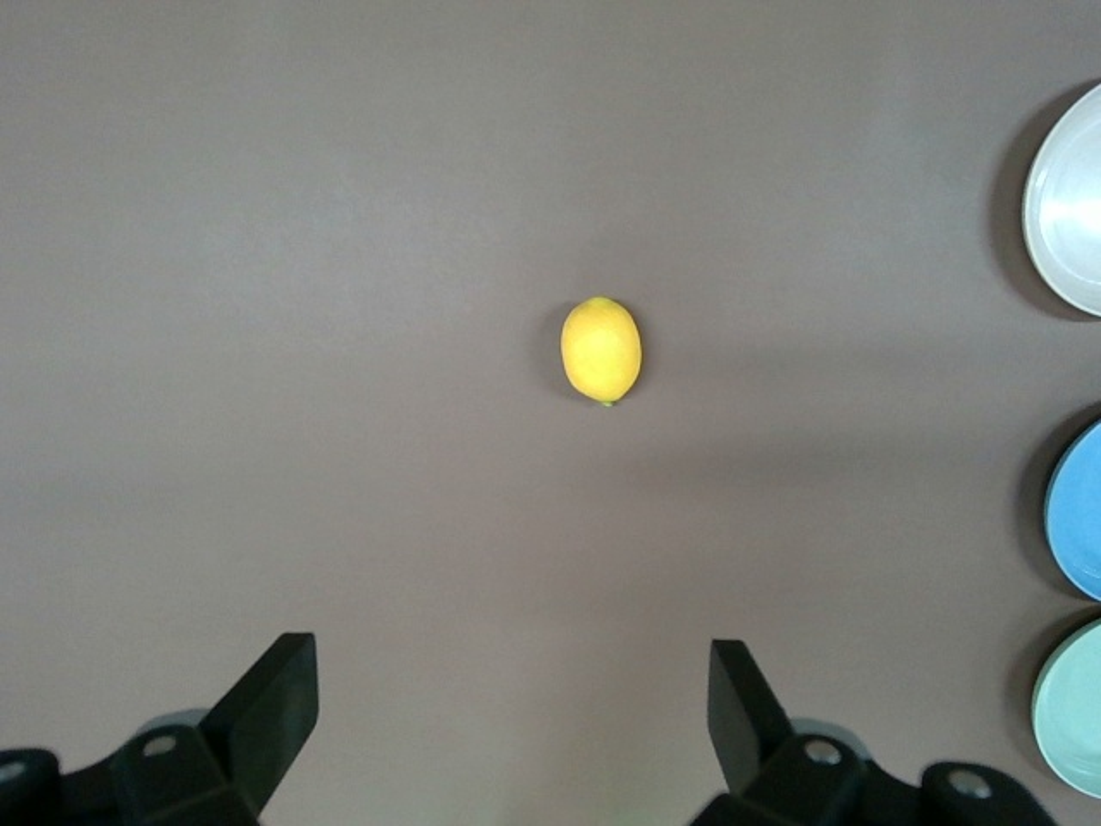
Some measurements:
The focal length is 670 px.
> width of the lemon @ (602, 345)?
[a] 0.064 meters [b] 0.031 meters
[a] 0.064 meters
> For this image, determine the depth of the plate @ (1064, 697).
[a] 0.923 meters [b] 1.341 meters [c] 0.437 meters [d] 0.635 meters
[d] 0.635 meters
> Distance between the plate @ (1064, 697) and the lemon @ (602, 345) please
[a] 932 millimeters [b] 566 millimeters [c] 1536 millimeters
[b] 566 millimeters
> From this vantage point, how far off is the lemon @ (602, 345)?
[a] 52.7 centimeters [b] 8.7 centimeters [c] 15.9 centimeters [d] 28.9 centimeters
[a] 52.7 centimeters
